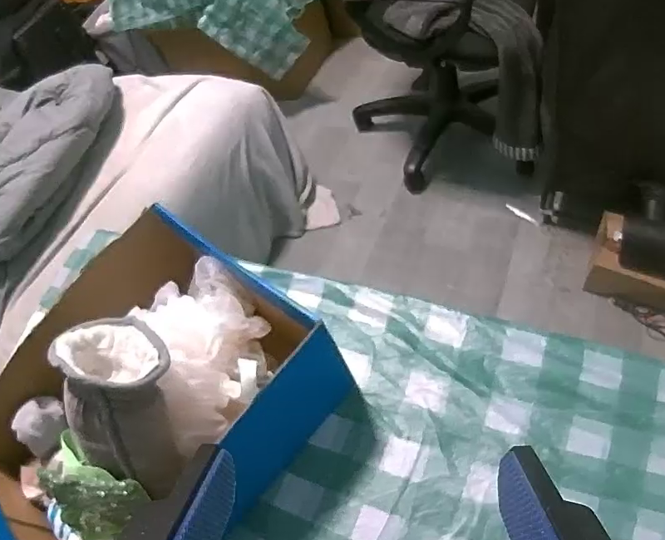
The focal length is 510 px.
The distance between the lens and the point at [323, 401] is 39 cm.
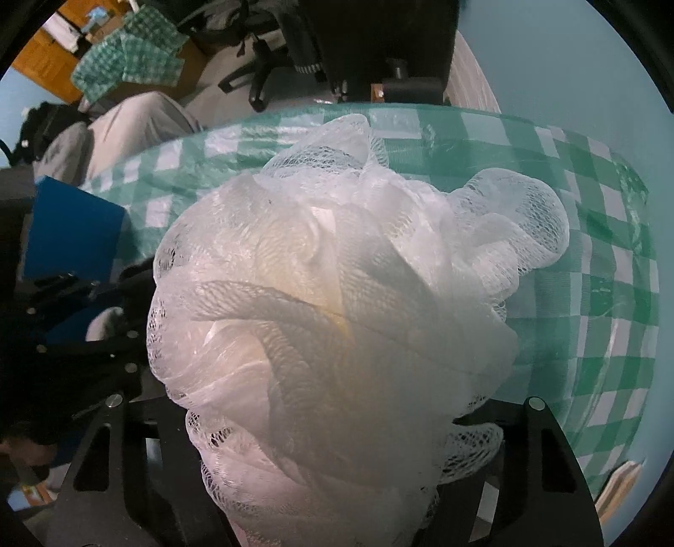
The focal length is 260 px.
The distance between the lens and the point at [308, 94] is 103 cm.
